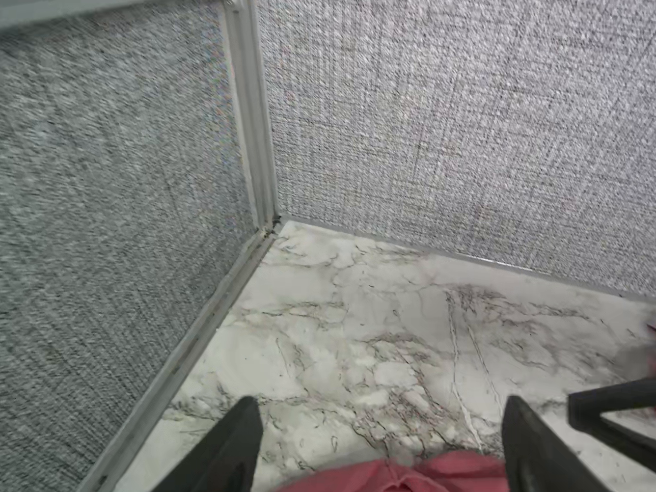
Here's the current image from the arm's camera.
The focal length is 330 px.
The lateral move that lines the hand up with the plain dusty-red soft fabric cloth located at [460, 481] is 90mm right.
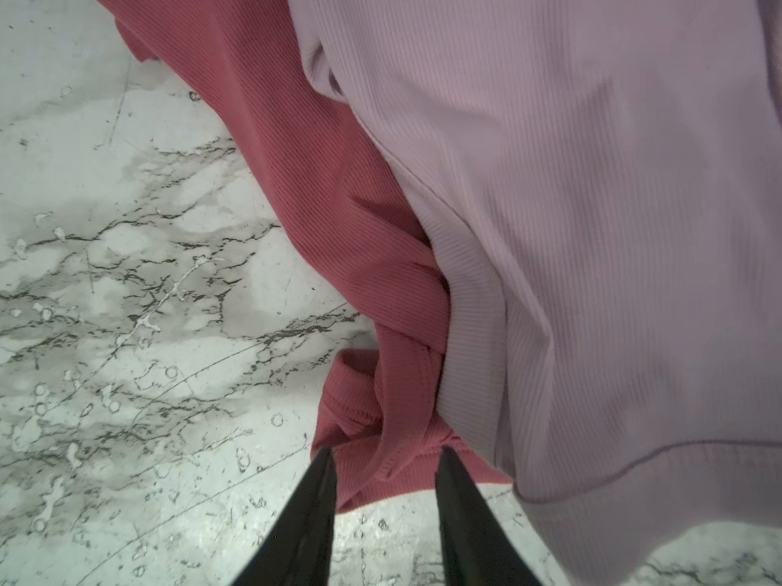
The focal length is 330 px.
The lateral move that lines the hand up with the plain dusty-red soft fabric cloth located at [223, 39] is 64mm left.
